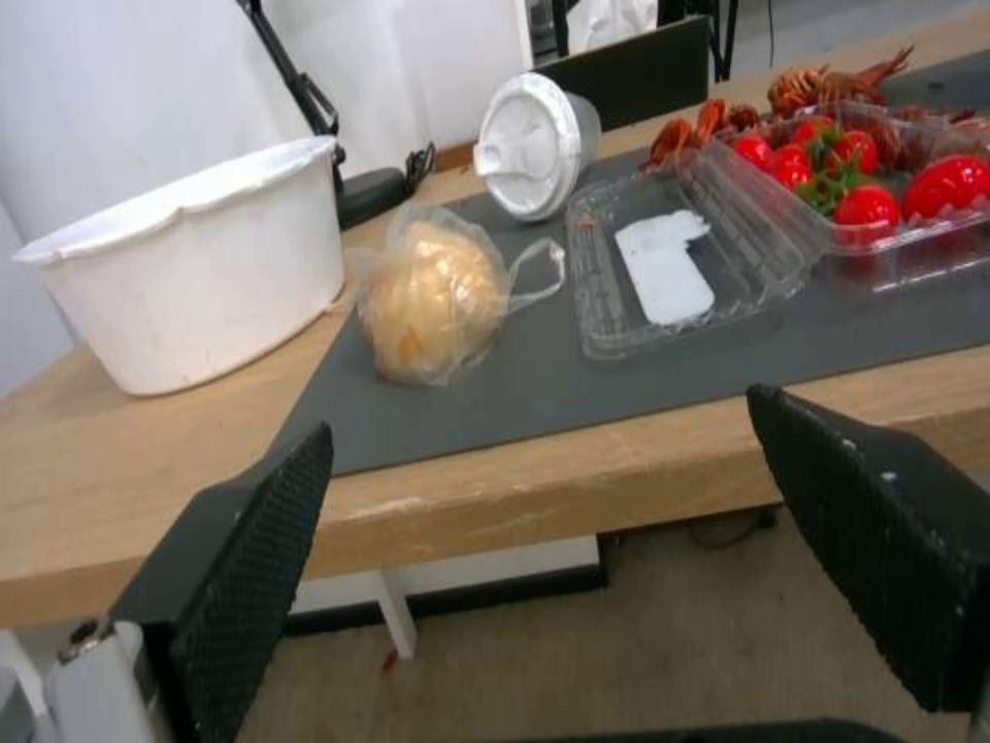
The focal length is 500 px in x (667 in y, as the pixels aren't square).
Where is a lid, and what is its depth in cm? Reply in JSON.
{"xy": [527, 151], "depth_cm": 41.1}
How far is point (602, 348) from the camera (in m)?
0.244
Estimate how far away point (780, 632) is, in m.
0.988
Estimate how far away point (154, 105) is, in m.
0.808
